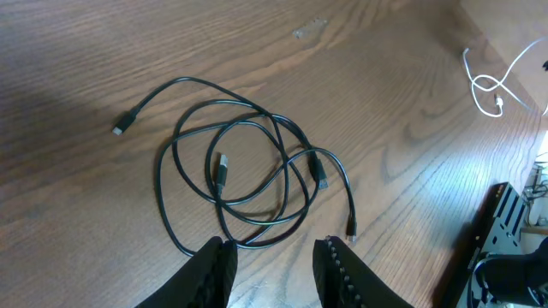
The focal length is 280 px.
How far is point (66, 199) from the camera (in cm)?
24.9
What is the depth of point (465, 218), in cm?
46.2
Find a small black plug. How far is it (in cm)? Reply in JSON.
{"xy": [126, 120], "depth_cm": 28.7}
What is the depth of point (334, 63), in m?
0.445
